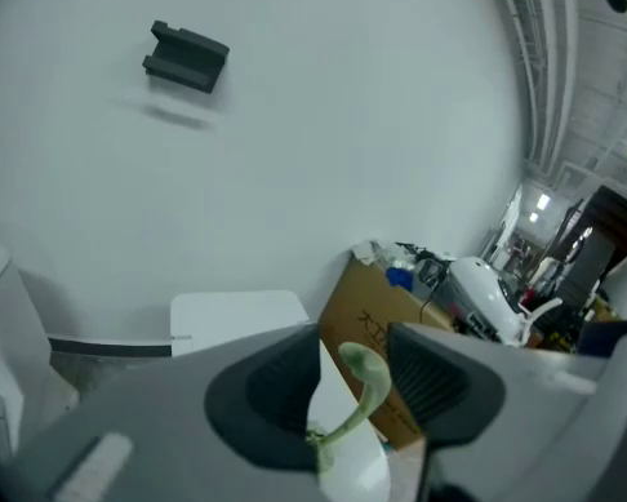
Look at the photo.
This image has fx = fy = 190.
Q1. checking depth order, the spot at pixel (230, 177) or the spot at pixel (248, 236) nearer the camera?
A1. the spot at pixel (230, 177)

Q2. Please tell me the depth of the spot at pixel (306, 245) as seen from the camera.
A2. 79.1 cm

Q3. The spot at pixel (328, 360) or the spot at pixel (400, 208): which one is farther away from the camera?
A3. the spot at pixel (400, 208)

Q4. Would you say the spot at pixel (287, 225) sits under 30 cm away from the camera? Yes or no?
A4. no

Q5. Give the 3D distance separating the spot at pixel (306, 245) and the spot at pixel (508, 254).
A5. 483.3 cm

